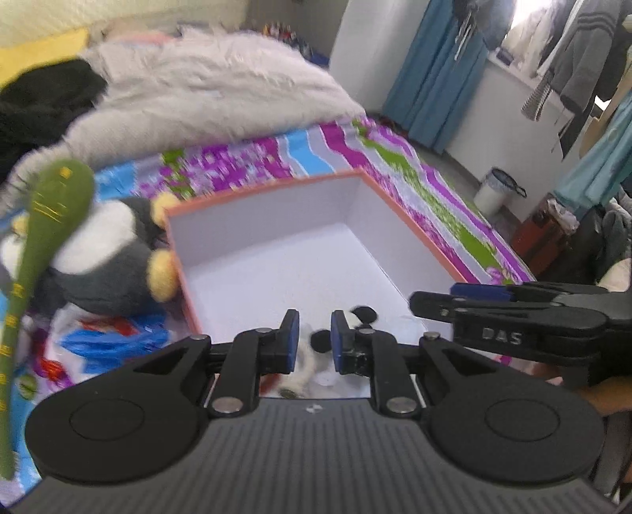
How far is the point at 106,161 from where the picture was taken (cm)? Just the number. 42.6
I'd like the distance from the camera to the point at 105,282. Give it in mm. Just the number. 259
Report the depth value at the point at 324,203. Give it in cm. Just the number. 46.6
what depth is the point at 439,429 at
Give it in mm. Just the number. 47
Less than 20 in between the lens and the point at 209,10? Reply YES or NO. NO
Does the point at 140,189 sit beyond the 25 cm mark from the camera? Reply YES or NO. YES
